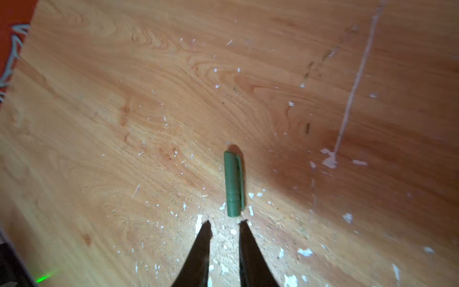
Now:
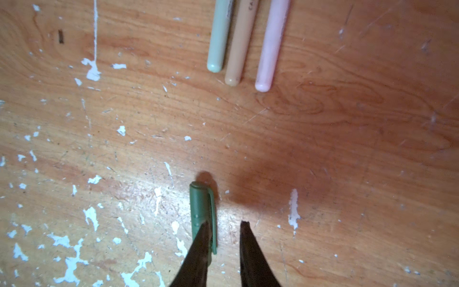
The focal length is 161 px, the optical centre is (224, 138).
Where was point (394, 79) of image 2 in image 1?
out of view
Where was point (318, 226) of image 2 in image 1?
out of view
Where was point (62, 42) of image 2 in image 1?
[307, 132]
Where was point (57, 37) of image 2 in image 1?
[304, 128]
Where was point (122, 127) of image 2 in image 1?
[348, 214]
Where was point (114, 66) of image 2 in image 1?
[354, 161]
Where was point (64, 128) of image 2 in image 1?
[287, 197]
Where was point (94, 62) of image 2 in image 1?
[333, 153]
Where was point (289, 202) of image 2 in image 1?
out of view
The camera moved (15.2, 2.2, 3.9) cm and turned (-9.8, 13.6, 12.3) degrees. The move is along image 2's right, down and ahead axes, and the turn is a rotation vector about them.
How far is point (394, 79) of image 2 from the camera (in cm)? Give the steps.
Match in image 1: out of view, so can't triangulate
Depth ~ 10.3 cm
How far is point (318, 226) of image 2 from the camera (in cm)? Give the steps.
Match in image 1: out of view, so can't triangulate
Depth ~ 11.8 cm
